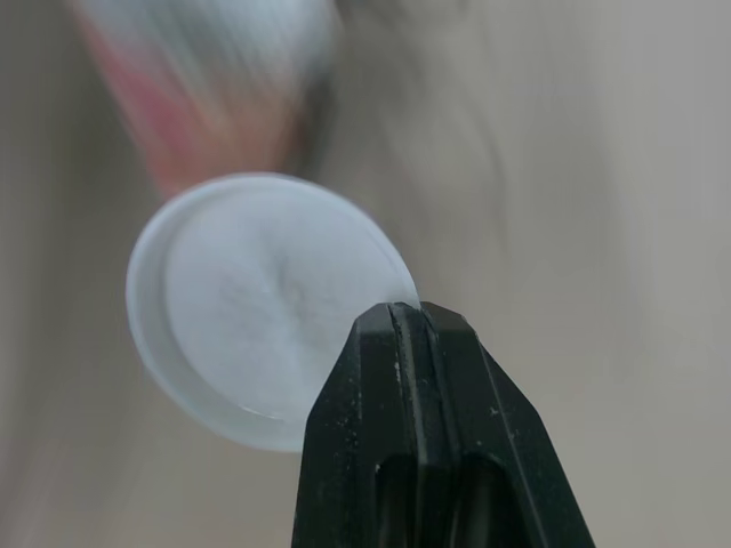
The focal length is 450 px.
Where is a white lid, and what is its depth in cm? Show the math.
Location: (255, 271)
Endpoints: (173, 398), (338, 197)
Size in the image = √((338 - 173)² + (398 - 197)²) = 260 px
Physical size ≈ 6.6 cm
Depth = focal length × physical size / size in the image = 450 × 6.6 / 260 = 11.4 cm
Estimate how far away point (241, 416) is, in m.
0.118
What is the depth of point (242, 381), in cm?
11.7
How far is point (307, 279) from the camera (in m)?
0.111
